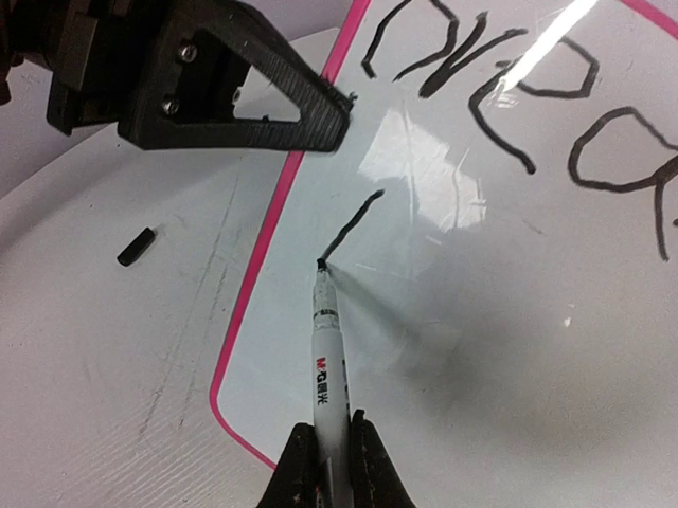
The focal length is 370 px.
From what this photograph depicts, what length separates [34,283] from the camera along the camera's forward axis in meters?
0.286

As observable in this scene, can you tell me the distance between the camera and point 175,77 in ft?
0.363

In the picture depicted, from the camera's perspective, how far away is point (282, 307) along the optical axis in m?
0.156

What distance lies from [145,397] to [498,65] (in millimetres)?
296

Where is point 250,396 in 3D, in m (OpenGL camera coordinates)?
(-0.044, -0.077, -0.184)

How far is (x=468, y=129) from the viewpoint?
4.12 inches

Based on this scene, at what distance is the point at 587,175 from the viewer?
91mm

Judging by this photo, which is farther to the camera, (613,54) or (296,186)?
(296,186)

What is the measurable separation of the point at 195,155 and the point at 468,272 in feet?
1.136

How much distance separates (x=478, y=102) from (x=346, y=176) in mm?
52

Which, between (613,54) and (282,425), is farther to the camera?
(282,425)

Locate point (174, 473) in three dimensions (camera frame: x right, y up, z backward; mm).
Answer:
(-113, -158, -213)

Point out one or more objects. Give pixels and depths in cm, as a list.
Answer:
- short black stroke [352, 224]: 13.2 cm
- white marker [327, 349]: 10.3 cm

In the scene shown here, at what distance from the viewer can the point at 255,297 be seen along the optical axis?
0.162 m

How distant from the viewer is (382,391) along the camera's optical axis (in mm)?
145

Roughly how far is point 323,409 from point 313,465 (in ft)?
0.051

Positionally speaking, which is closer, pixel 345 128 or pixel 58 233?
pixel 345 128

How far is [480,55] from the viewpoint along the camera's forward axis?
0.315 feet
